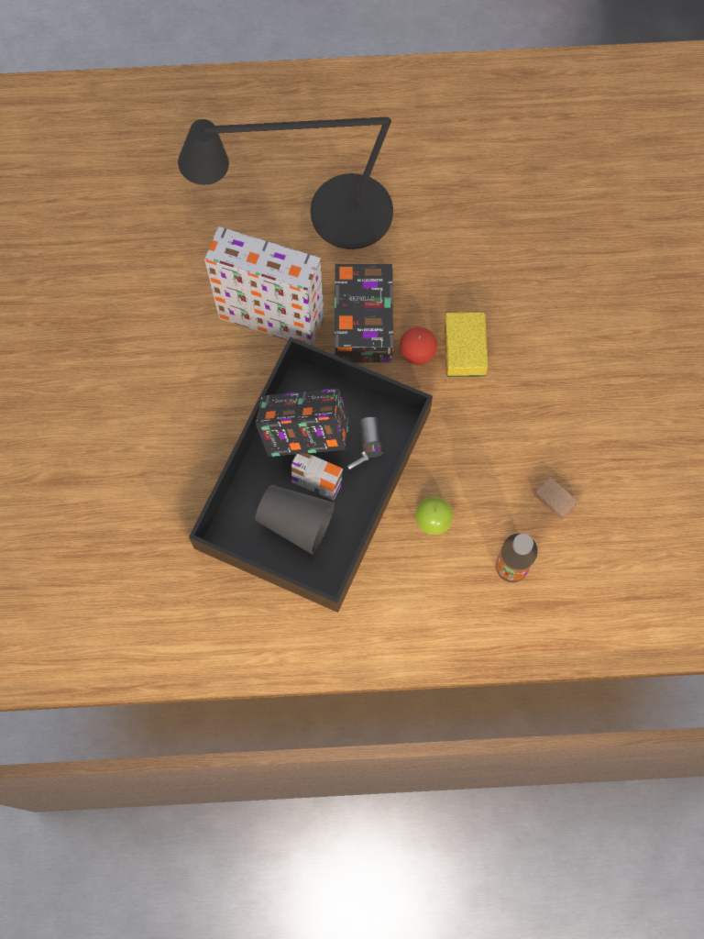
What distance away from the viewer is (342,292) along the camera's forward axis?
2180 mm

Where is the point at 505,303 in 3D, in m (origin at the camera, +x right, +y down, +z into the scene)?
(0.269, -0.289, 2.245)

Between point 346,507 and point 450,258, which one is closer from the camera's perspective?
point 346,507

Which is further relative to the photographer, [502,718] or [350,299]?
[502,718]

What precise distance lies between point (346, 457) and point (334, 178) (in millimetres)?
523

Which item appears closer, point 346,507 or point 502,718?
point 346,507

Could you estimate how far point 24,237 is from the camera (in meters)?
2.290

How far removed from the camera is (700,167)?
2326 mm

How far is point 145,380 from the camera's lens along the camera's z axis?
7.233 ft

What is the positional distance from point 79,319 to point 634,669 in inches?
43.74

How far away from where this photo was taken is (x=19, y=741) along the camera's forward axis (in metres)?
2.708

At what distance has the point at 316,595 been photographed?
2024mm

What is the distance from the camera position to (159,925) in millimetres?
2594

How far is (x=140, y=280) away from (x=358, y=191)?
0.414 m

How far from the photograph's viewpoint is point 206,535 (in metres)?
2.116

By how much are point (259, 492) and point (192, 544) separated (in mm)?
145

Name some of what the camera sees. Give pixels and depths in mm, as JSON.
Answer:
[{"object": "sponge", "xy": [466, 344], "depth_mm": 2178}, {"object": "cup", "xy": [295, 516], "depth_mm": 2039}]

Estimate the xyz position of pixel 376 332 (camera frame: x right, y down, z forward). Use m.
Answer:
(0.041, -0.230, 2.157)
